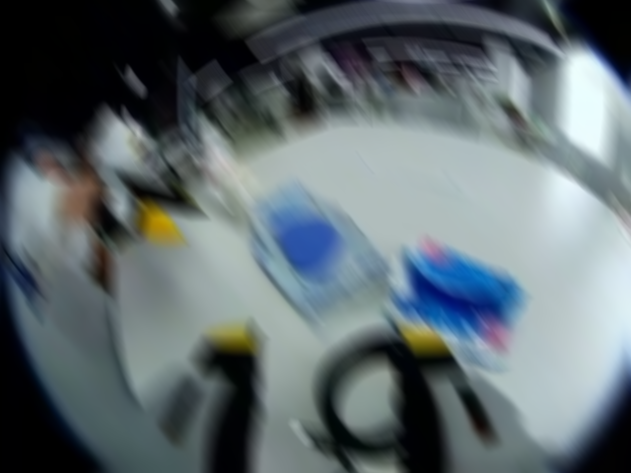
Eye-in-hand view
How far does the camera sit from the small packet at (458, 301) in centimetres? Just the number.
16
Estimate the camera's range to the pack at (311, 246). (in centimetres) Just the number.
25
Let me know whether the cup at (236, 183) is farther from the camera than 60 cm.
Nope
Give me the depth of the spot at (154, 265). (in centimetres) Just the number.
28
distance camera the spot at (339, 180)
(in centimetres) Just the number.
39
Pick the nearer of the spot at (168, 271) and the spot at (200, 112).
spot at (168, 271)
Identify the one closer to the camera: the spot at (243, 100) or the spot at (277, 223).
spot at (277, 223)
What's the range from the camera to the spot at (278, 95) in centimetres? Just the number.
436
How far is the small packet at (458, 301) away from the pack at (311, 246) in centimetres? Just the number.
18
